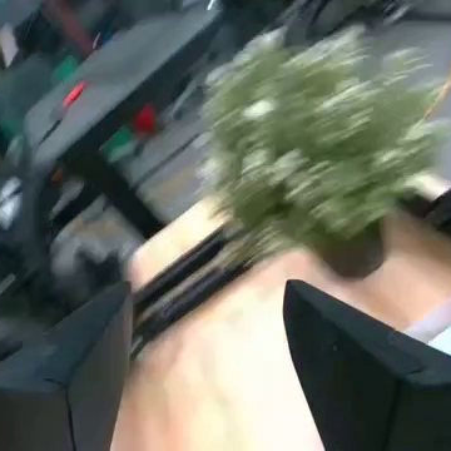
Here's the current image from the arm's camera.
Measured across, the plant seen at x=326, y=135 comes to 0.148 m.
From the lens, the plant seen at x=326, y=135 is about 0.252 m away.
